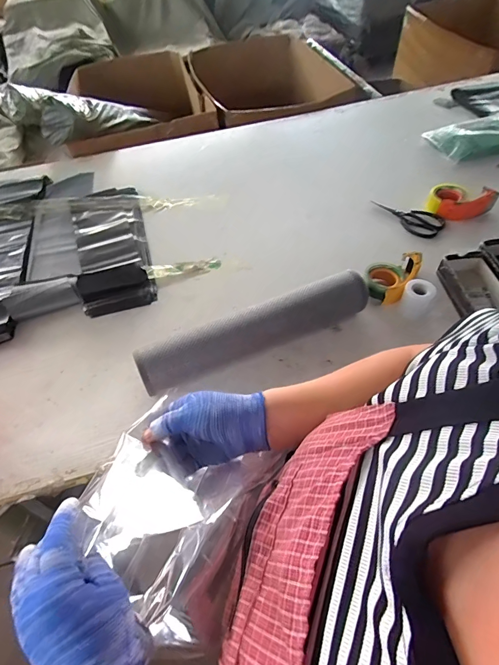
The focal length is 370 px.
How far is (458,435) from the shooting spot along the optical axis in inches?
8.85

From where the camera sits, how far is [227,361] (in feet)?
2.413

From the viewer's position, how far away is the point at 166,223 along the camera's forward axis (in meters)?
1.109

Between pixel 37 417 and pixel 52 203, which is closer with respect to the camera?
pixel 37 417

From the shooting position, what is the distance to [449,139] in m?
1.214

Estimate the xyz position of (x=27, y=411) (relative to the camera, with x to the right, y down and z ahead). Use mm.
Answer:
(-458, 164, 763)

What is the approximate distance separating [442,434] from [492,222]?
108.1 cm

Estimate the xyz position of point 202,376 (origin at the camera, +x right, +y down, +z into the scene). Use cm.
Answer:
(-9.3, 8.6, 72.3)

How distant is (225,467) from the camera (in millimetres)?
434

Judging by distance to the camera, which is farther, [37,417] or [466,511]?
[37,417]

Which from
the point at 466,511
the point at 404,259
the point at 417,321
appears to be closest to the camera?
the point at 466,511

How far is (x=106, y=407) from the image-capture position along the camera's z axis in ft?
2.457

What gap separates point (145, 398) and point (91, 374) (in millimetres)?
142

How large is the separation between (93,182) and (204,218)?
1.669 ft

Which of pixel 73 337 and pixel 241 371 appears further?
pixel 73 337

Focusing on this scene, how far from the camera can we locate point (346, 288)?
0.791 meters

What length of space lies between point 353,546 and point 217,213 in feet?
3.408

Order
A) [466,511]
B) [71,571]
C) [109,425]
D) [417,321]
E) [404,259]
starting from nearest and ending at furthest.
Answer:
1. [466,511]
2. [71,571]
3. [109,425]
4. [417,321]
5. [404,259]

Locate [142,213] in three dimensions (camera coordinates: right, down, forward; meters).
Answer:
(-0.344, -0.384, 1.191)

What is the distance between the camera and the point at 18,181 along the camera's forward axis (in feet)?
4.232

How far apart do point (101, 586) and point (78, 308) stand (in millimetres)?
743

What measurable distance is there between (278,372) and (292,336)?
0.271 feet

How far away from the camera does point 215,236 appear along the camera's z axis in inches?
45.13
